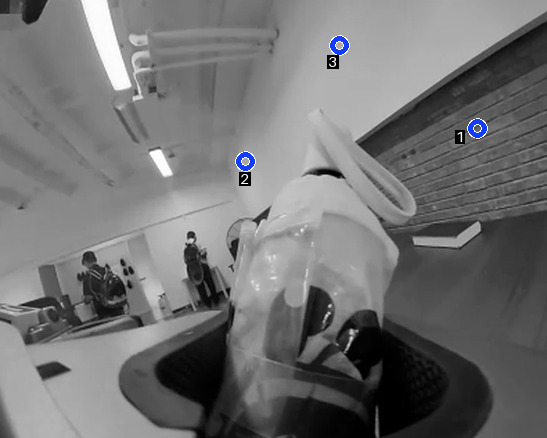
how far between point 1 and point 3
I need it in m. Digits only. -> 1.02
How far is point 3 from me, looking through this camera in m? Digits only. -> 1.10
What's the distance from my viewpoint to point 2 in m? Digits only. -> 4.00
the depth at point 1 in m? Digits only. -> 0.67
